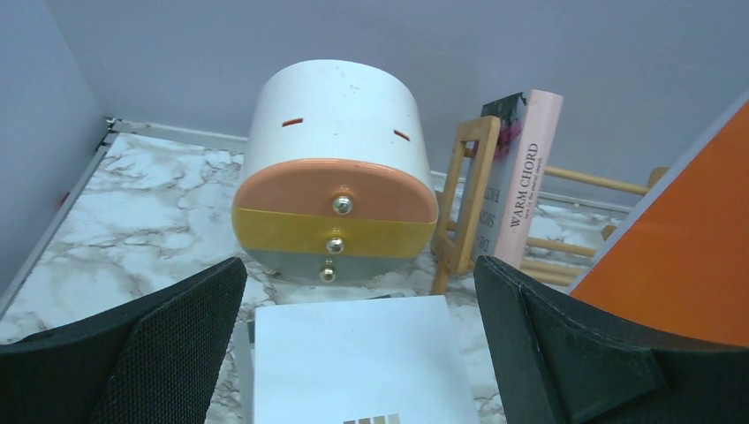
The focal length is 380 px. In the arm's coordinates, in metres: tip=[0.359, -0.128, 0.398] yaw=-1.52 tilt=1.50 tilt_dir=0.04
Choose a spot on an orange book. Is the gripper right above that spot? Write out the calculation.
Orange book: pixel (667, 278)
Spot straight below the gripper: (322, 366)
Offset right in the picture ≈ 0.139 m
Offset up in the picture ≈ 0.004 m
Picture right, in the arm's axes = (cos(yaw), sin(yaw)) = (cos(-1.52), sin(-1.52)) = (0.051, -0.999)
Picture up, in the arm's axes = (-sin(yaw), cos(yaw)) = (0.999, 0.051)
Move = offset right * picture right + offset up * picture up = 0.139 * (0.051, -0.999) + 0.004 * (0.999, 0.051) = (0.011, -0.139) m
New position = tip + move = (0.359, -0.128) + (0.011, -0.139) = (0.370, -0.267) m
Distance to move = sqrt(0.011^2 + (-0.139)^2) = 0.139 m
Lined up (within 0.02 m)? 0.139 >= 0.02, so no
